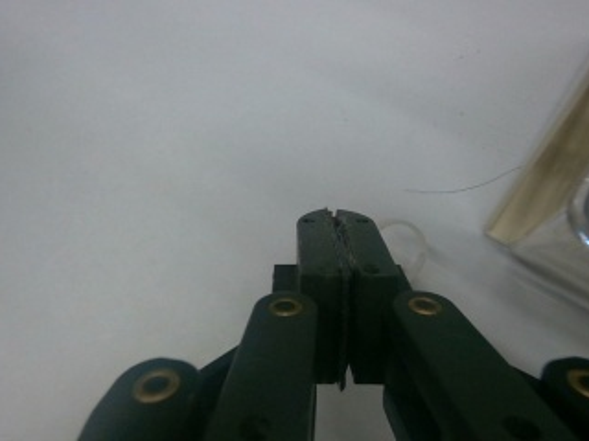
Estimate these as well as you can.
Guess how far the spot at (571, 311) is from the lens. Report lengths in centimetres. It's about 12.1 cm away.
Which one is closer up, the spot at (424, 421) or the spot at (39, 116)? The nearer one is the spot at (424, 421).
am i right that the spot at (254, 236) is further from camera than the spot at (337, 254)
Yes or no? yes
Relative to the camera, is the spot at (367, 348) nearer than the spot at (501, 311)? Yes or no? yes
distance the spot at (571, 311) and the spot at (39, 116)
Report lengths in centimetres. Somewhere around 22.7 cm.
